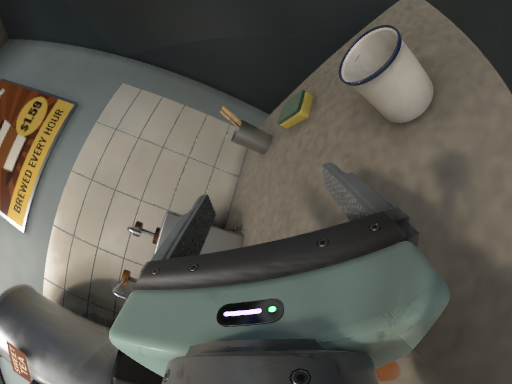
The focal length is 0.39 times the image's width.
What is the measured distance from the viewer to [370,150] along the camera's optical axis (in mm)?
212

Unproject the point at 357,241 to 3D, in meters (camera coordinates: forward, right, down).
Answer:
(0.060, 0.035, 0.017)

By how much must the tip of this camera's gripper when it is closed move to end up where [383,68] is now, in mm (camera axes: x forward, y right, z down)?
(-65, 98, -103)

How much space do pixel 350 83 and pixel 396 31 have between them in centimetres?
7.6

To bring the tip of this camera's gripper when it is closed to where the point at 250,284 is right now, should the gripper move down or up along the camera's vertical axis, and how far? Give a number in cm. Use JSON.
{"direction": "down", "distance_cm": 3.0}

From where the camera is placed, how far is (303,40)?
1.527 ft

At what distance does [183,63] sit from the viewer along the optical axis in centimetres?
63.9

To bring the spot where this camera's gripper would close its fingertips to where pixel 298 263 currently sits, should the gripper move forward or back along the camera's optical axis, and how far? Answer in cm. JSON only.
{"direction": "back", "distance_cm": 12.5}

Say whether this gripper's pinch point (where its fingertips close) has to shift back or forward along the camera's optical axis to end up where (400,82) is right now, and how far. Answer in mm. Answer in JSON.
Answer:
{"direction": "back", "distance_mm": 58}

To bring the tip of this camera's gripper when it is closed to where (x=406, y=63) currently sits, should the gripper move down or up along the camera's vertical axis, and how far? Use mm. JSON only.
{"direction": "up", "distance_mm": 115}

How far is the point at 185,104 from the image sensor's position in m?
0.693

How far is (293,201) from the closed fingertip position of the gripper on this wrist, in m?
0.164

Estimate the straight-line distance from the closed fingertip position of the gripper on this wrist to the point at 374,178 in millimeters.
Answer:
125

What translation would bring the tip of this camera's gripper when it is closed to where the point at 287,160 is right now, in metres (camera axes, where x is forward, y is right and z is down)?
(0.230, 0.057, -0.066)

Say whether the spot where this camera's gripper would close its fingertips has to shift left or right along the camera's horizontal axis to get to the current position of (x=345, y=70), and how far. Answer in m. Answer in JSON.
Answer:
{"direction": "right", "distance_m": 0.094}

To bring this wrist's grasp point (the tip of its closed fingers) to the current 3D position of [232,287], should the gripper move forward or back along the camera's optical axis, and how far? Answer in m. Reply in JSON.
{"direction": "back", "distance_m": 0.128}

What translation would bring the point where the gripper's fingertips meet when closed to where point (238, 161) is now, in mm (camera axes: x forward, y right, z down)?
(559, -76, -115)

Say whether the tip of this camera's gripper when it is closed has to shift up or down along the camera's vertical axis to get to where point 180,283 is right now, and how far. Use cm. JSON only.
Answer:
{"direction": "down", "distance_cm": 3.6}

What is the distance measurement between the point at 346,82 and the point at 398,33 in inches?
3.08

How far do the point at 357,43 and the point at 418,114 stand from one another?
0.108 m
